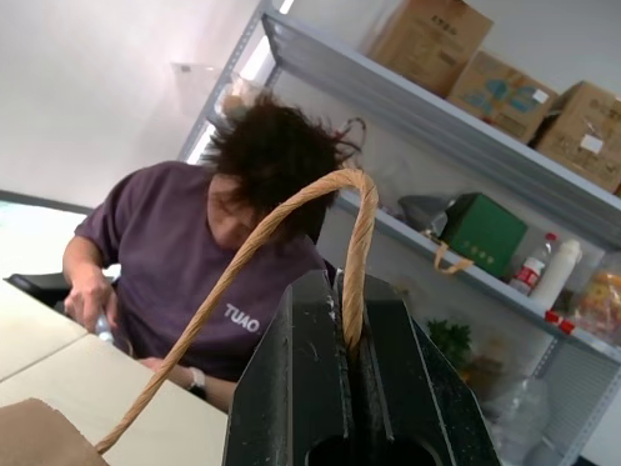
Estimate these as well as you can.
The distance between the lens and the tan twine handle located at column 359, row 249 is 8 centimetres.
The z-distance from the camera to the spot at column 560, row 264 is 154 centimetres.
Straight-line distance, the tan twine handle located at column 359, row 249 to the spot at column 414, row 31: 164 centimetres.
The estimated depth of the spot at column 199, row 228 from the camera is 89 centimetres.
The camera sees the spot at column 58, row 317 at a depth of 63 centimetres.
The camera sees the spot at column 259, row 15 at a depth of 156 centimetres.
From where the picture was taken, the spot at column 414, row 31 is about 157 centimetres away.
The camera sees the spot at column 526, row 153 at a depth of 147 centimetres.
